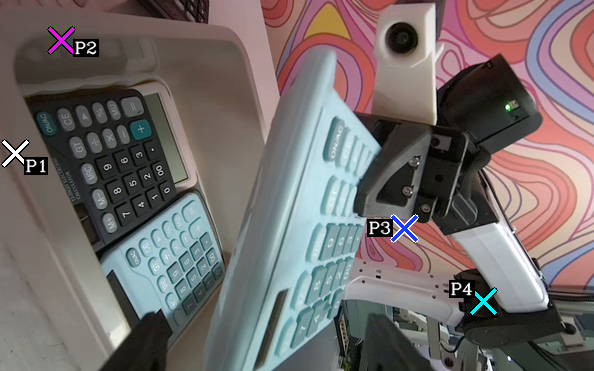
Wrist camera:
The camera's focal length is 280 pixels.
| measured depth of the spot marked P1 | 106 mm. |
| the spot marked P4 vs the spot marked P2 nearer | The spot marked P2. |
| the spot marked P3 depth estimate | 773 mm. |
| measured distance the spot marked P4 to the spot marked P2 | 555 mm. |
